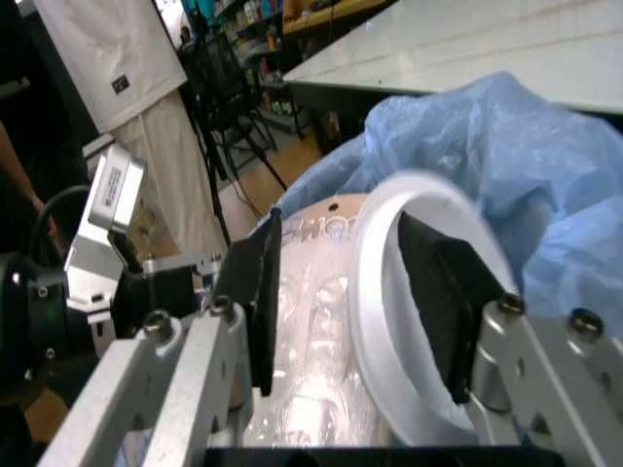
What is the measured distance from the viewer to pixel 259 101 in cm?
320.6

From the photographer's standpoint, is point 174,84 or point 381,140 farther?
point 174,84

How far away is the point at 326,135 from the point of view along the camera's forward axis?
7.443ft

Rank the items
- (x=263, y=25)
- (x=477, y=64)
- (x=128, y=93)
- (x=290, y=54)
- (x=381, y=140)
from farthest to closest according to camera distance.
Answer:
(x=263, y=25) → (x=290, y=54) → (x=128, y=93) → (x=477, y=64) → (x=381, y=140)

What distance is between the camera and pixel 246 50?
340.8 cm

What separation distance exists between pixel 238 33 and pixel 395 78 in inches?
140.89

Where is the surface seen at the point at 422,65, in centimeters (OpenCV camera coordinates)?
(13.8, -15.5, 37.7)

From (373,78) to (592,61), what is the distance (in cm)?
23.9

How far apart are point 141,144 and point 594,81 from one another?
3.913ft

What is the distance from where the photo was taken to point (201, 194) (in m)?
1.22

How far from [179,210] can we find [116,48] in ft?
1.46

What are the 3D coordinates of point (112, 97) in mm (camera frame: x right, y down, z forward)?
(-650, -348, 1033)

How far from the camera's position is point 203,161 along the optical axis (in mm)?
1257

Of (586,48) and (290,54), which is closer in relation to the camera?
(586,48)

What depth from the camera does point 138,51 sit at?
102.6 centimetres

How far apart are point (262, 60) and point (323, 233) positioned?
3311mm

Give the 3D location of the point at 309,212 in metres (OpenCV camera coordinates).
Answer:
(0.000, -0.014, 0.233)

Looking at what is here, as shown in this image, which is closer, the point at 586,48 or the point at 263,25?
the point at 586,48

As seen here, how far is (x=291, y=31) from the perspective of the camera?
6.338 feet

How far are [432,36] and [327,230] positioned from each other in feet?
1.15

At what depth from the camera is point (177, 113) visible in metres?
1.13

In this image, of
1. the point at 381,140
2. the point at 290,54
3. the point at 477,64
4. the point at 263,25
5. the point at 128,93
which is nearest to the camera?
the point at 381,140

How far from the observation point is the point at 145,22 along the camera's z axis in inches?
40.37
